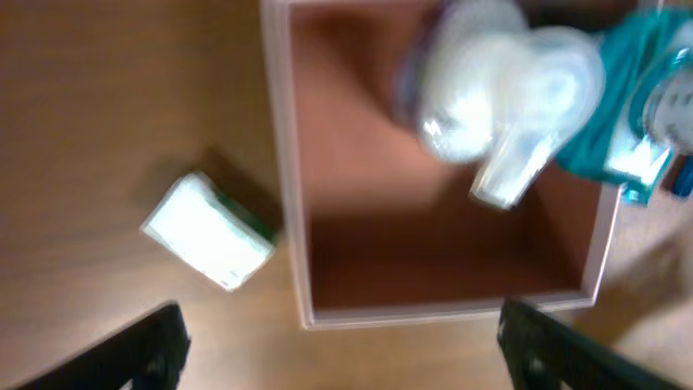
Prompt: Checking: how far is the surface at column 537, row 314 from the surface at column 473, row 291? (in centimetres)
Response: 18.3 cm

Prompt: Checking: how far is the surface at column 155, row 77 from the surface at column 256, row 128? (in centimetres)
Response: 8.3 cm

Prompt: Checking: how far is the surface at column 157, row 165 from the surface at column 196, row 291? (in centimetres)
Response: 12.1 cm

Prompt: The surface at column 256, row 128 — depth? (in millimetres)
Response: 279 mm

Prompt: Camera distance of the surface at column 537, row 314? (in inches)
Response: 3.2 in

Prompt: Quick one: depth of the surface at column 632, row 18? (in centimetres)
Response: 14.6 cm

